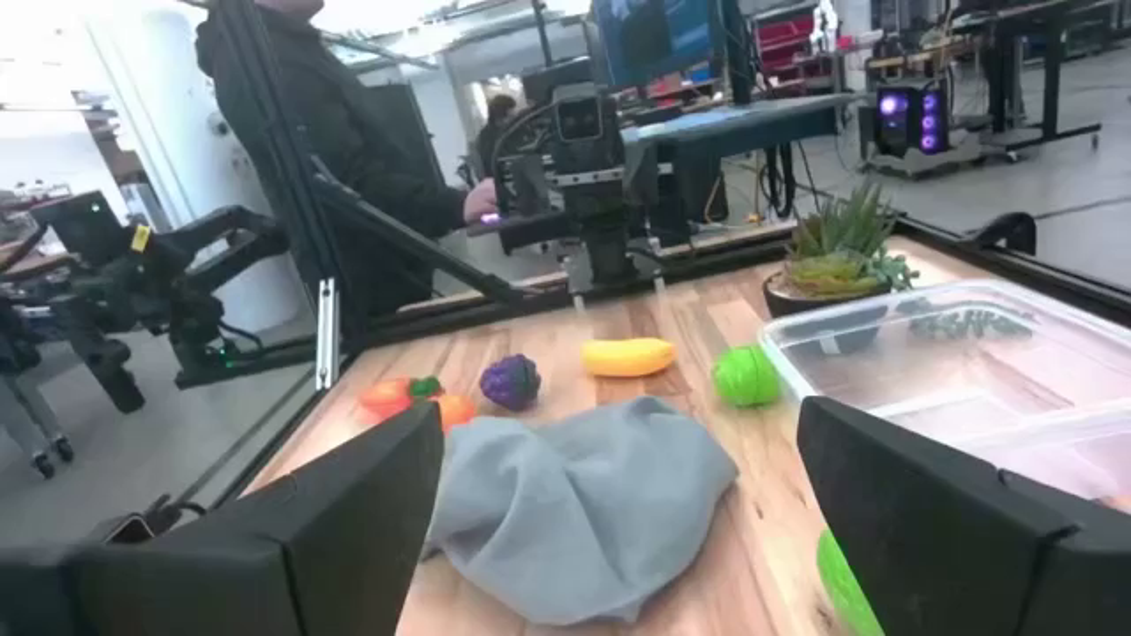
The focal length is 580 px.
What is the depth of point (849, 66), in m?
4.72
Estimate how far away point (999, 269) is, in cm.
55.0
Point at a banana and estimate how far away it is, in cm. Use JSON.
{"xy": [614, 359], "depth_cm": 52.9}
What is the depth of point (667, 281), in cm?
75.2
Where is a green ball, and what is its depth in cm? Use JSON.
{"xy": [748, 387], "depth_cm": 42.8}
